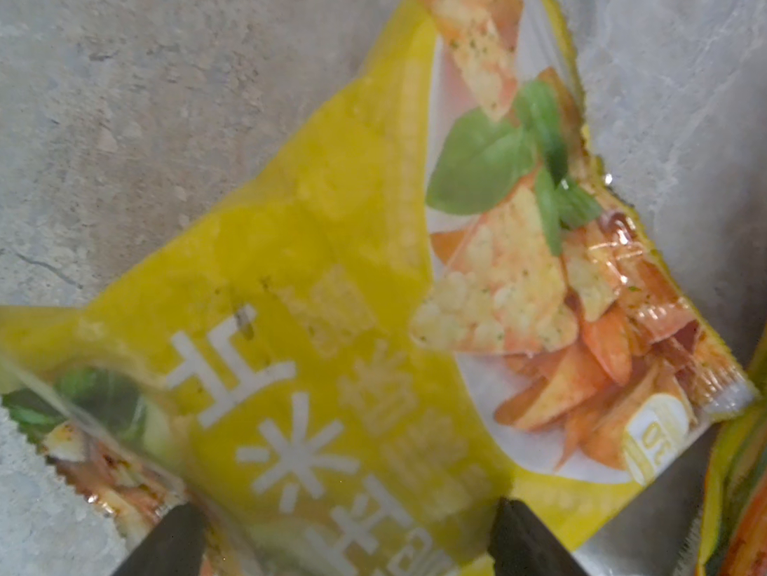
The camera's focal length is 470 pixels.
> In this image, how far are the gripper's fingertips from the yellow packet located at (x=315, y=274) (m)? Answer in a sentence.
The yellow packet located at (x=315, y=274) lies roughly 0.054 metres from the fingertips.
